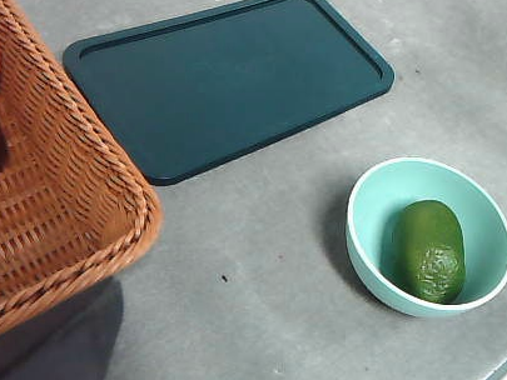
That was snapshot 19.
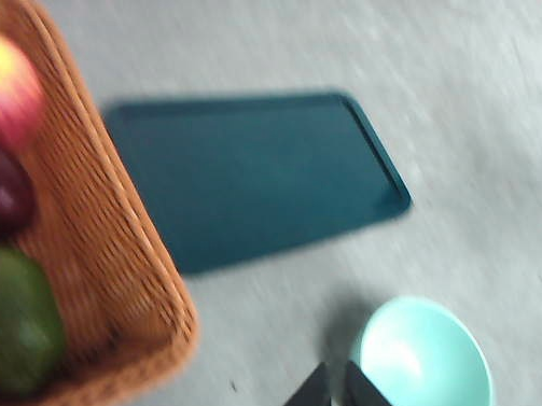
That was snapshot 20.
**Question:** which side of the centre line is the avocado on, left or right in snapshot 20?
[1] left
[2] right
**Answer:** 1

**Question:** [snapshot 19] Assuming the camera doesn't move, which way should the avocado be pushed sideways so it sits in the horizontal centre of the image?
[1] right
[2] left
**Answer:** 2

